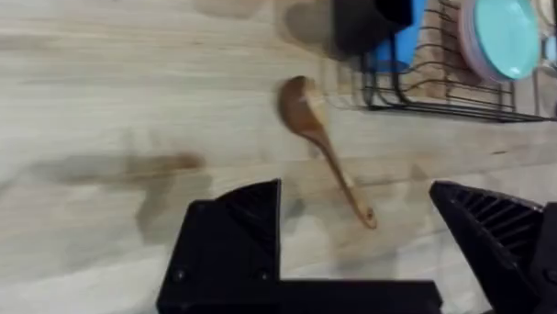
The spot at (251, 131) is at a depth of 41.7 centimeters.
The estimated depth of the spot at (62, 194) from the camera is 32.6 centimeters.
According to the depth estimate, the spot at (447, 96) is 57.9 centimeters from the camera.
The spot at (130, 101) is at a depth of 36.1 centimeters.
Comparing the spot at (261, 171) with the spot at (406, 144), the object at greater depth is the spot at (406, 144).
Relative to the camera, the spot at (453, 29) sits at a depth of 59.6 centimeters.
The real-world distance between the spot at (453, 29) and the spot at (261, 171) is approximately 45.1 centimeters.
